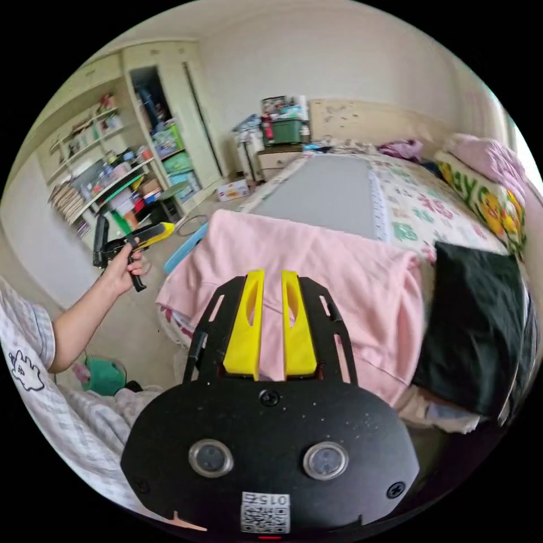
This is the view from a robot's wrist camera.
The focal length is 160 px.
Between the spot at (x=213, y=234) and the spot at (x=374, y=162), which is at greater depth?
the spot at (x=374, y=162)
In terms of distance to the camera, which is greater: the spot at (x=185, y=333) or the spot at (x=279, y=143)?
the spot at (x=279, y=143)
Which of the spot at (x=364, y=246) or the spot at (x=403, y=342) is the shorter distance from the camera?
the spot at (x=403, y=342)
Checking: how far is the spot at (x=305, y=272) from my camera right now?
around 0.330 meters
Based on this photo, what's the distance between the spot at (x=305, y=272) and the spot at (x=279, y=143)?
around 2.144 meters
